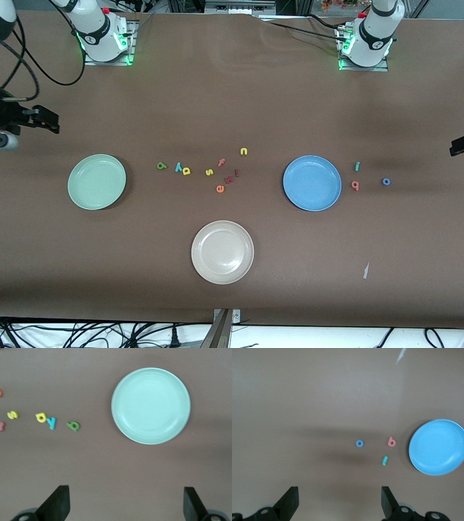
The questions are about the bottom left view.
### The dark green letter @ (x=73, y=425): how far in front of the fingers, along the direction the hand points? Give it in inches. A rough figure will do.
15 in.

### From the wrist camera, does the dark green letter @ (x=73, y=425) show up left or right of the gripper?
Left.

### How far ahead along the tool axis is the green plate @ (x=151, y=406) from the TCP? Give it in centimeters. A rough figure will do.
36 cm.

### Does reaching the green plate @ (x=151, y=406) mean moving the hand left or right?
Right.

